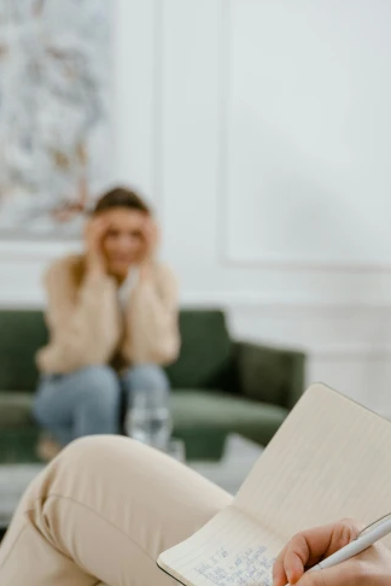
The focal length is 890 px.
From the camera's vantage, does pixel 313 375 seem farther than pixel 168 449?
Yes

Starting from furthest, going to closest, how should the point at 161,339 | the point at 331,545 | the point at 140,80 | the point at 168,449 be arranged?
the point at 140,80, the point at 161,339, the point at 168,449, the point at 331,545

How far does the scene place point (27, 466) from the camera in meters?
1.93

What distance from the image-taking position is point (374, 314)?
386 centimetres

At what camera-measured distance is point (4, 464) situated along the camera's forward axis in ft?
6.34

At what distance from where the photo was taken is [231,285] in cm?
371

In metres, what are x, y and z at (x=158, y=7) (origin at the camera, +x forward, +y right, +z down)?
(3.61, -0.15, -1.12)

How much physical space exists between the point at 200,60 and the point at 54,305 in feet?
4.29

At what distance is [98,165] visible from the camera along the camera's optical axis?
11.6 feet

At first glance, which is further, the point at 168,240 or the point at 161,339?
the point at 168,240

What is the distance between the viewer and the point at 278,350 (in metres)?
3.05

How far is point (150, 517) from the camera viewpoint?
0.88m

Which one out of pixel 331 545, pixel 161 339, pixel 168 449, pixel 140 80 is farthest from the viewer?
pixel 140 80

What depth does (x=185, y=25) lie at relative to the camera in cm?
365

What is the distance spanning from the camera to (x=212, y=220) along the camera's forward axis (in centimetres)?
369

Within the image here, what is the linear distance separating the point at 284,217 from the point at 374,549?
3.10 meters

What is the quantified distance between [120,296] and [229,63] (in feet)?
3.94

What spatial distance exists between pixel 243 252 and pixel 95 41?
1005mm

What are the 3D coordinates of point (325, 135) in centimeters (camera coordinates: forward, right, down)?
(384, 55, -66)

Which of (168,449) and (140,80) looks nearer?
(168,449)

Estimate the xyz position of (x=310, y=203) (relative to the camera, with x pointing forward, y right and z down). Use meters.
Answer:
(3.82, 0.48, -0.38)

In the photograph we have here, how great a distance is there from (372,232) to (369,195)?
0.51 feet

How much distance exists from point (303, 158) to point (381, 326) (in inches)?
31.0
